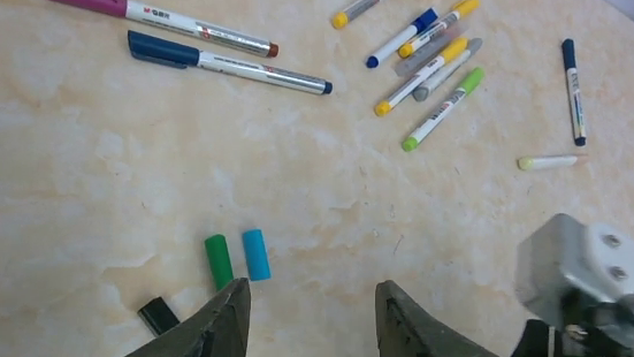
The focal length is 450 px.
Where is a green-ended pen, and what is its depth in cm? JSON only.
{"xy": [468, 84], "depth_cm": 41.6}
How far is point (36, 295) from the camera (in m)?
0.215
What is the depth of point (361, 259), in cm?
32.0
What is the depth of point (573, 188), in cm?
49.0
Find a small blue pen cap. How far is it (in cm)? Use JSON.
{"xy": [256, 253], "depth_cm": 27.0}
